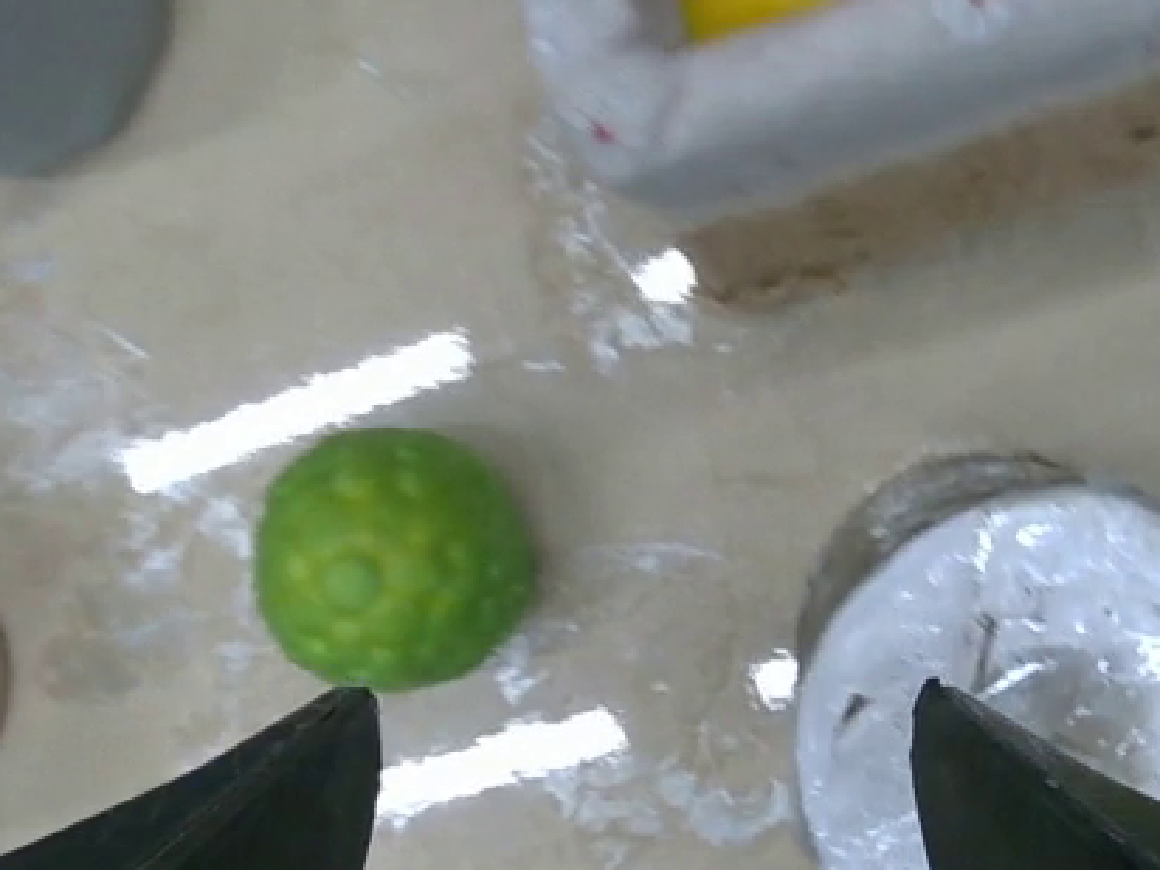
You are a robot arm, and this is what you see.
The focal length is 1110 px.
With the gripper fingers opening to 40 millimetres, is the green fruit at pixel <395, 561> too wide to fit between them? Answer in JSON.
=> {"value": true}
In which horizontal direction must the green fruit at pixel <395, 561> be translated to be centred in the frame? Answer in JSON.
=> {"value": "right"}
